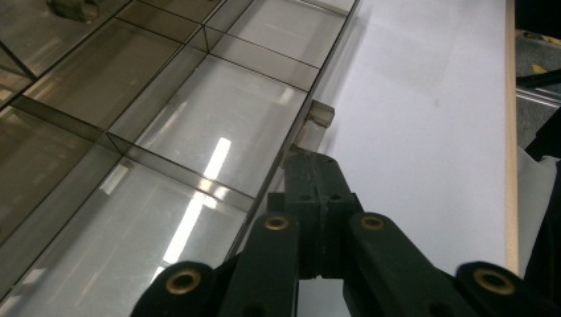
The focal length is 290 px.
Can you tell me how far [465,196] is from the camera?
130mm

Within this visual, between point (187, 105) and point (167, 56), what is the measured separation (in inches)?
1.40

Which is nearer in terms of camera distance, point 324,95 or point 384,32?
point 324,95

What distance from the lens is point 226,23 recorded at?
0.172 metres

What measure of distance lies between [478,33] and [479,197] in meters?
0.124

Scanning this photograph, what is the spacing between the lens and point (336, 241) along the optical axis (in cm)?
7.0

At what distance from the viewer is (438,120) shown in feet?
0.491

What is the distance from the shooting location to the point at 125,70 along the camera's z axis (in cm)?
14.7

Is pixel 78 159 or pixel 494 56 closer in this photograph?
pixel 78 159

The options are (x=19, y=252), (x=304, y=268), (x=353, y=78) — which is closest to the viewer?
(x=304, y=268)

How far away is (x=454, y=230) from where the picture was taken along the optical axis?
12.2cm

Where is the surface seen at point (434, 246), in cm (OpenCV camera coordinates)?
(6.3, 3.6, 11.8)

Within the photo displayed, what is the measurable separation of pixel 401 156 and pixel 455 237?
41mm

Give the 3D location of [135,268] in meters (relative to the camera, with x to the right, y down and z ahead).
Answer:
(-0.053, 0.040, 0.104)

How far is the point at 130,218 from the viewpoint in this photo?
0.112 metres

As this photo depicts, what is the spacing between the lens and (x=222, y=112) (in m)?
0.140

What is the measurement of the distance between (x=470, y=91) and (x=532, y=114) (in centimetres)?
125.6

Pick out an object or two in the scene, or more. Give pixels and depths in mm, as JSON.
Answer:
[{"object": "drawer handle", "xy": [319, 118], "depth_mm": 120}]
